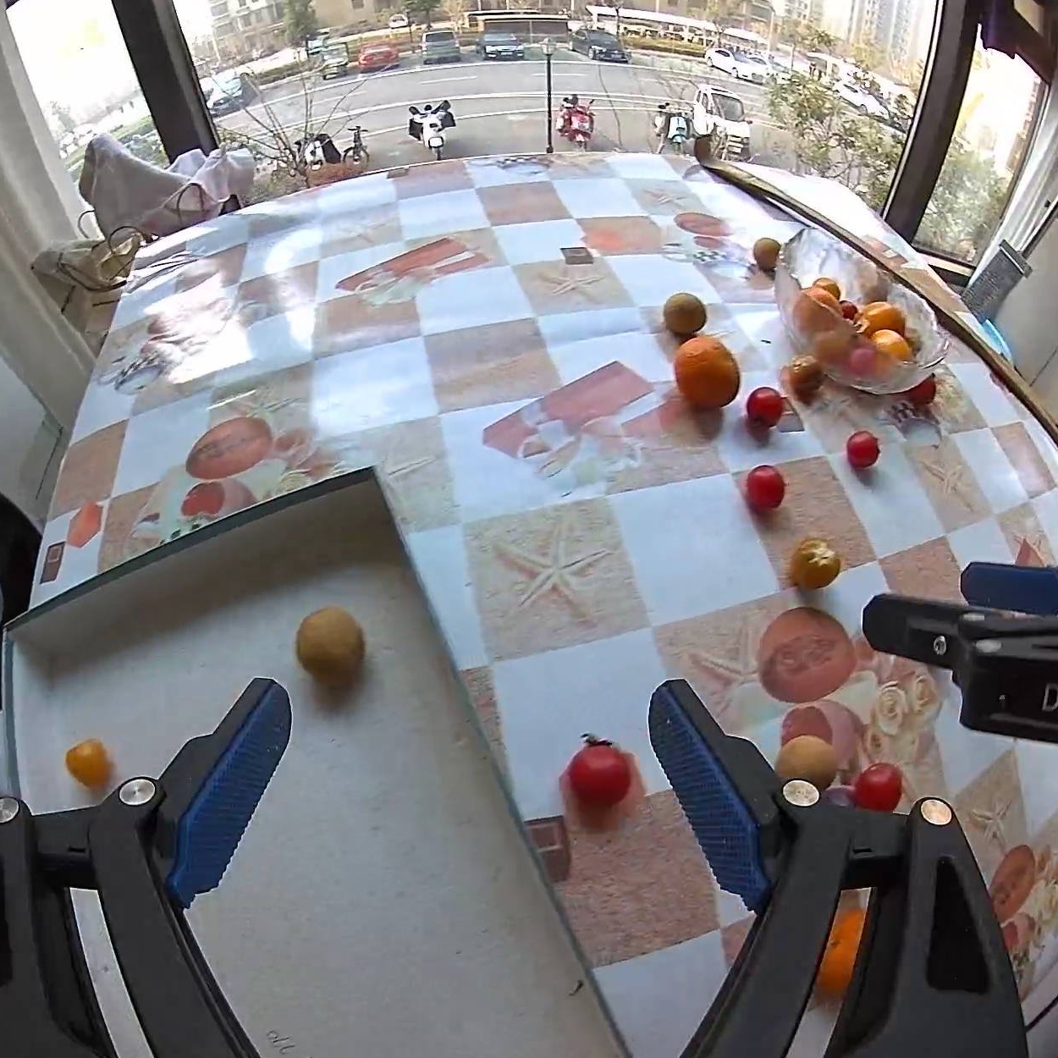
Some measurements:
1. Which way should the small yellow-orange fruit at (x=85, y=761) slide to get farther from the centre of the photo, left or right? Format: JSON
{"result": "left"}
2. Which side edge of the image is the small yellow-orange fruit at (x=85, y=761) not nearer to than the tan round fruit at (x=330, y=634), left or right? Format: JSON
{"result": "right"}
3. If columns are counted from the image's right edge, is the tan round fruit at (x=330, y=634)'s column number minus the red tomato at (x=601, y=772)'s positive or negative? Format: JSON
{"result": "positive"}
